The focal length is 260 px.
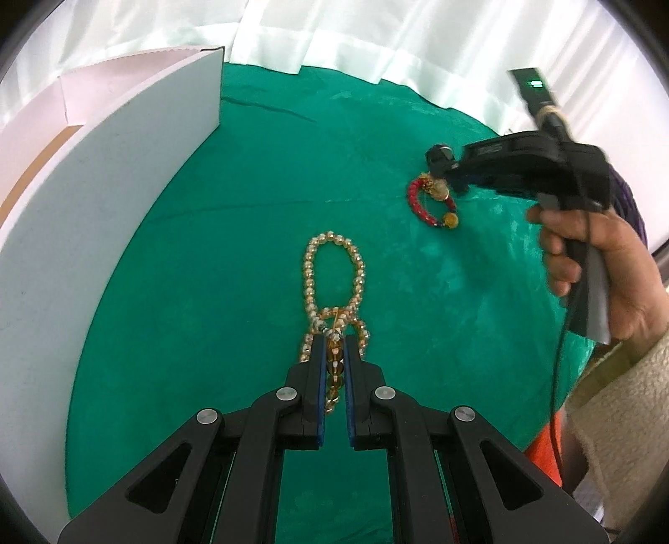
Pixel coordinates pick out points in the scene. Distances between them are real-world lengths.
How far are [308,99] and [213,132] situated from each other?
0.526 feet

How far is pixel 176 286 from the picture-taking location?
15.0 cm

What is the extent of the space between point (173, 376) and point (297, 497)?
102 millimetres

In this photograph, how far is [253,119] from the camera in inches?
10.05

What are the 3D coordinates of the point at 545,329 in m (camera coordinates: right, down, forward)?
(0.253, 0.061, 0.223)

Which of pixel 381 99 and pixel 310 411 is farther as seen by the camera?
pixel 381 99

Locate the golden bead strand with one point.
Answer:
(335, 288)

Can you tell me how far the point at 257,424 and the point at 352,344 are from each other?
5.7cm

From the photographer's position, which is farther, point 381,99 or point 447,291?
point 381,99

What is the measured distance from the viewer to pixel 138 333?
0.128 m

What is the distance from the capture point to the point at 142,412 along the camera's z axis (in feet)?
0.351

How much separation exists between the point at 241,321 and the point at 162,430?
0.289 feet

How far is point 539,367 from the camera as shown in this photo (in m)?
0.193

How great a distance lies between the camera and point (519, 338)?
206 millimetres

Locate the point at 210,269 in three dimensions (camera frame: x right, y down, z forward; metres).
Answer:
(-0.083, -0.006, 0.163)

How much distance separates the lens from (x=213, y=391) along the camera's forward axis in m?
0.128

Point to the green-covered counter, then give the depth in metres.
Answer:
(251, 234), 0.184 metres

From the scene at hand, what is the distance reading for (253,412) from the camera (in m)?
0.067

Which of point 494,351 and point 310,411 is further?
point 494,351
